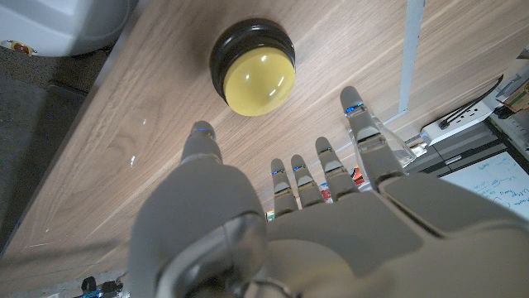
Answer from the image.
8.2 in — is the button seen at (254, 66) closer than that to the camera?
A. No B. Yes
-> B
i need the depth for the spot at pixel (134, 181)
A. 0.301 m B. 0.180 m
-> A
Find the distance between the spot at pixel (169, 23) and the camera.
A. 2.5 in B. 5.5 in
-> B
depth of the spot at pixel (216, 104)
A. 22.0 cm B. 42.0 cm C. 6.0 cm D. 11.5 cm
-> A
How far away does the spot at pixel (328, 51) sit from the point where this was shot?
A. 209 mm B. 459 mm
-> A
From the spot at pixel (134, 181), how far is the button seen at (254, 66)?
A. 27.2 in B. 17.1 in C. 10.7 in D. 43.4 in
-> C
